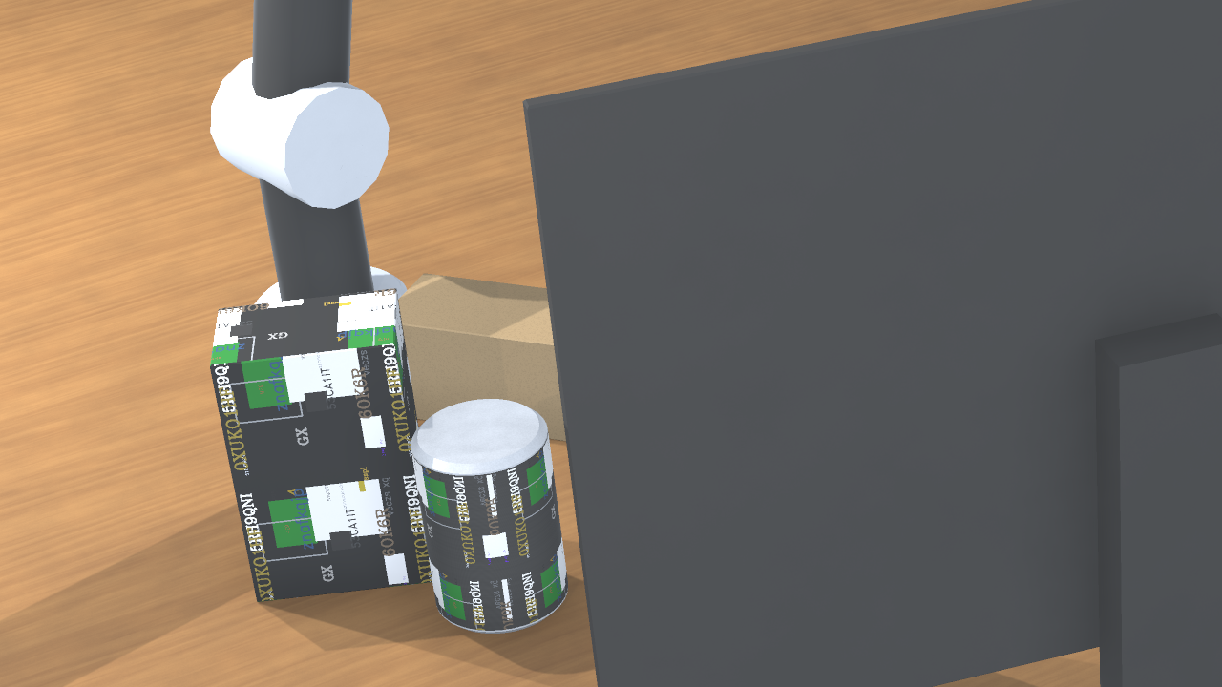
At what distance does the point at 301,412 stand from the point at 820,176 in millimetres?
483

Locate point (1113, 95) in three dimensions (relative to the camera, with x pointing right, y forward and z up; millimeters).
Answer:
(201, 1083, 99)

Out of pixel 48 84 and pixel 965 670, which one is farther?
pixel 48 84

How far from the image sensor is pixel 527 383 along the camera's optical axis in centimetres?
163.2

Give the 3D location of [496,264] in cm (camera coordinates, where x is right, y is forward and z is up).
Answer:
(-7.8, 185.4, 5.4)

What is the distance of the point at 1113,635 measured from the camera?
1.190 metres

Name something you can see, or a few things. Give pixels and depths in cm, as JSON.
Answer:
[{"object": "box", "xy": [322, 443], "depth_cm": 147.7}]

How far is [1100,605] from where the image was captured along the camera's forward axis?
47.20 inches

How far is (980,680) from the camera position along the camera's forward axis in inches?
54.99

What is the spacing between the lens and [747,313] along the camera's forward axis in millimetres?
1088

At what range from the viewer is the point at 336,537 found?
4.944 feet

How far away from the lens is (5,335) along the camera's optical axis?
1836mm

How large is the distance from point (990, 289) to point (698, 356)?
0.125 metres

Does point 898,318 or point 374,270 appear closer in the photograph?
point 898,318

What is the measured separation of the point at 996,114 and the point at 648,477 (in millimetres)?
204

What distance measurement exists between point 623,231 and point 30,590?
2.085 ft

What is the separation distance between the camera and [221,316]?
1.497 meters
